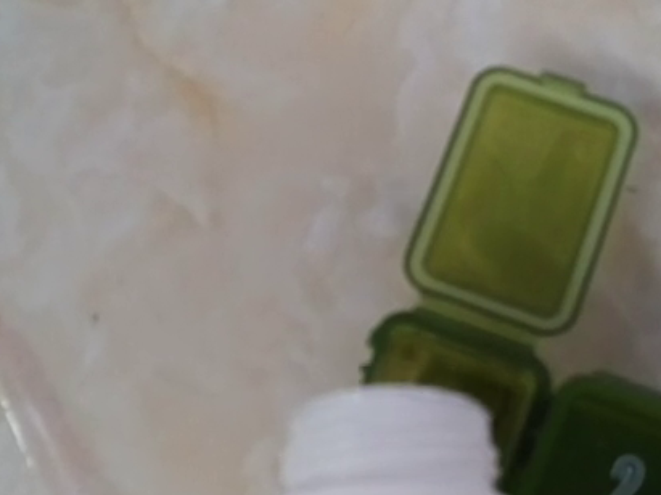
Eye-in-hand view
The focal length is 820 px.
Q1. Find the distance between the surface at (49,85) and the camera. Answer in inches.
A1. 6.9

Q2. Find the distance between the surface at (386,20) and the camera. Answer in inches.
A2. 6.4

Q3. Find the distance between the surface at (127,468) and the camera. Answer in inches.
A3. 6.0

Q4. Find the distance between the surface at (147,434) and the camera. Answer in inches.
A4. 6.0

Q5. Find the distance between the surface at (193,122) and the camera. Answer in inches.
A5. 6.5

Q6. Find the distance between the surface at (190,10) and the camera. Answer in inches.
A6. 6.8

